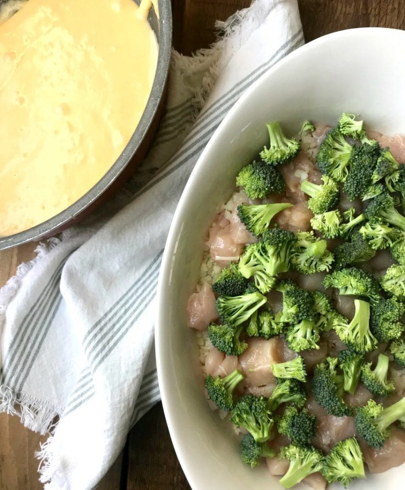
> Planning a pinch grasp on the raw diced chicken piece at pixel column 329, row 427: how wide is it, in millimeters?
approx. 33mm
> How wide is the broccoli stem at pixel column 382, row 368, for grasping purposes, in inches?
approx. 0.4in
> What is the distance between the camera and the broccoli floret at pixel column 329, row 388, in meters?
approx. 0.512m
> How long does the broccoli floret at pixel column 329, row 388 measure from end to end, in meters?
approx. 0.039m
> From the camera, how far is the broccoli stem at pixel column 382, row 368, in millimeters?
approx. 519mm
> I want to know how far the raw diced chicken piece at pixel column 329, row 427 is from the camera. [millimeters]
approx. 528mm
